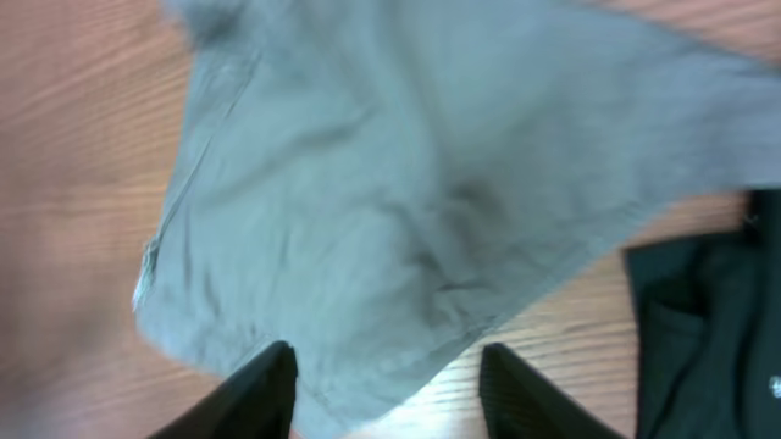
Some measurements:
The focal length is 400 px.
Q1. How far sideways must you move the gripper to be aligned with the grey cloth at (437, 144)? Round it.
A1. Seen from the wrist camera, the grey cloth is offset from the fingertips by 4 cm right.

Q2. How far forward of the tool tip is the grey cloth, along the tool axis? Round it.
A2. Along where the gripper points, the separation between its tips and the grey cloth is 22 cm.

